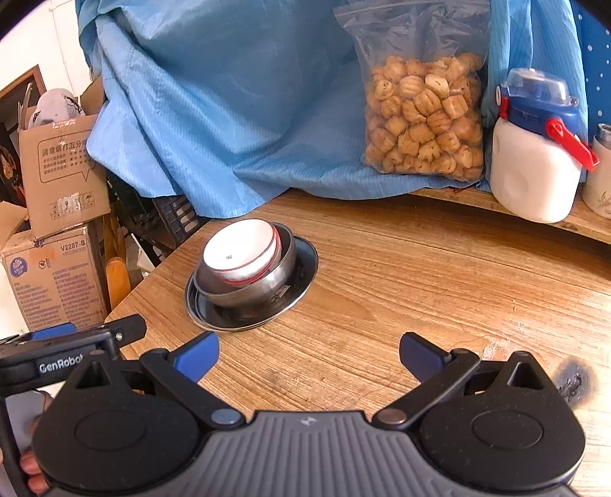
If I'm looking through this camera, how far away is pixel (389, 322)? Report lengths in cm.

27.6 cm

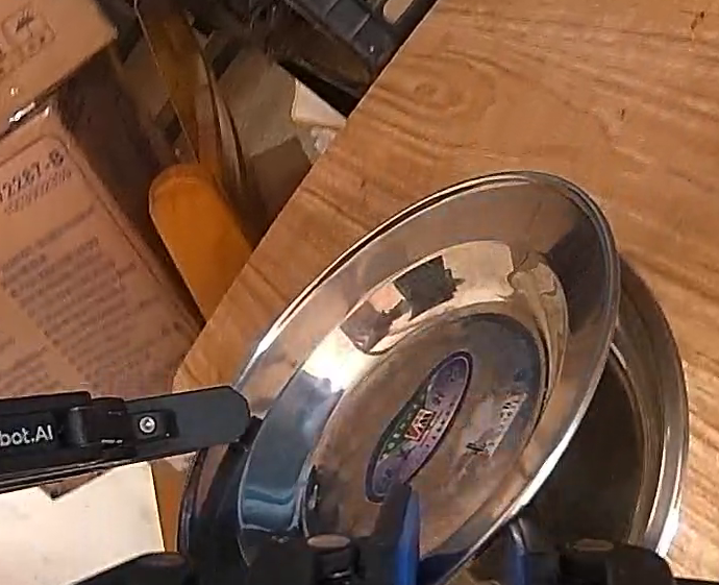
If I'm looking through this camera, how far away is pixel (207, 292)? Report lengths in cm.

49.1 cm

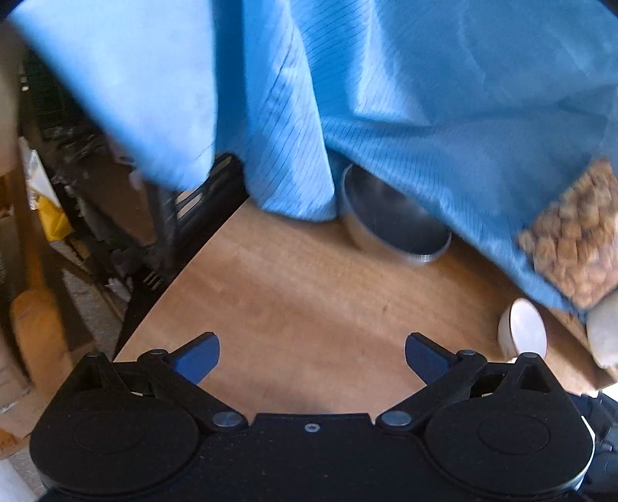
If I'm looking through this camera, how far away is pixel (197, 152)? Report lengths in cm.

11.6 cm

